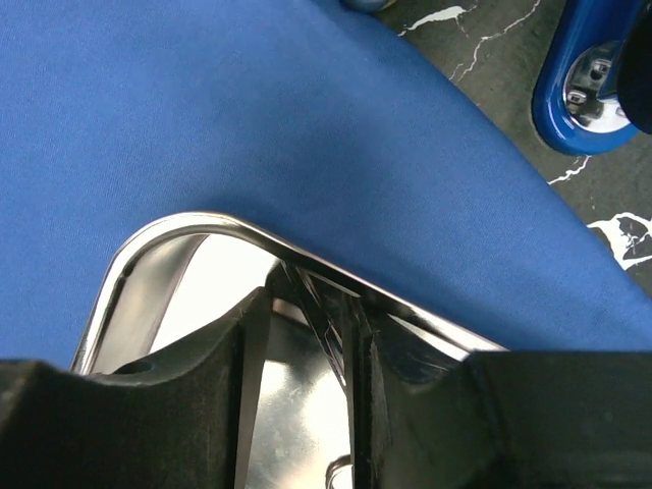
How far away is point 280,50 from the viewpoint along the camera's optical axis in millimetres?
131

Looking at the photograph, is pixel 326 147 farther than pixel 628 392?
Yes

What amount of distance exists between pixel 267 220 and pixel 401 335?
0.233ft

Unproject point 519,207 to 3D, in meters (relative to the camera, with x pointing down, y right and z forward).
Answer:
(-0.014, 0.067, 0.140)

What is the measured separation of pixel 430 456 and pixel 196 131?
126mm

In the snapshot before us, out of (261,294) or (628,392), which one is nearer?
(628,392)

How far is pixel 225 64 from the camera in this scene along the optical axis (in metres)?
0.134

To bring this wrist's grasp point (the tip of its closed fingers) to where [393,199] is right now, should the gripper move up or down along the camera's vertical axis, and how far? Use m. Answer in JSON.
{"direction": "up", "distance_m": 0.034}

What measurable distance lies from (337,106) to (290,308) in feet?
0.246

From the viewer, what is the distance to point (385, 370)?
2.77 inches

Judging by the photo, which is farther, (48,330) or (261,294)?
(48,330)

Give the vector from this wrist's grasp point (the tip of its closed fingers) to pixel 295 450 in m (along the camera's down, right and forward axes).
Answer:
(0.067, -0.005, 0.016)

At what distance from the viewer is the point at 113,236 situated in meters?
0.149

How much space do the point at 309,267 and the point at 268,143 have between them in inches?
1.97

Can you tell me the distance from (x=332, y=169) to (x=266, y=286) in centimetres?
5.0

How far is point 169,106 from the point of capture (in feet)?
0.452

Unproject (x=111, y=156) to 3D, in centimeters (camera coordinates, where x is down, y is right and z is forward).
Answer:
(-3.3, -7.7, 14.3)

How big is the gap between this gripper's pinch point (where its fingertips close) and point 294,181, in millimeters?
41

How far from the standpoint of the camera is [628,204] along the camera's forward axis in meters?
0.147

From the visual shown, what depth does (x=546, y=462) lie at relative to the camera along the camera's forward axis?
0.029 m

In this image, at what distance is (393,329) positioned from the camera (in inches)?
3.89

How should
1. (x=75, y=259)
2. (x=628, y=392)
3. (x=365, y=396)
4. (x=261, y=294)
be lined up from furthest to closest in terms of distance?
(x=75, y=259) > (x=261, y=294) > (x=365, y=396) > (x=628, y=392)

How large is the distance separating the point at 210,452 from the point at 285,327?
0.087 m

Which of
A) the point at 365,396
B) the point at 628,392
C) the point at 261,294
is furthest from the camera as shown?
the point at 261,294

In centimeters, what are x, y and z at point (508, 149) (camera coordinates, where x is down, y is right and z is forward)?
(-3.4, 6.2, 13.6)

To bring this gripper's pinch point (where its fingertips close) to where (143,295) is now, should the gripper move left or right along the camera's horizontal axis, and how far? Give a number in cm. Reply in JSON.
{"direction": "left", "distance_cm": 5.0}

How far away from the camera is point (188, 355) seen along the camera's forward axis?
3.19 inches
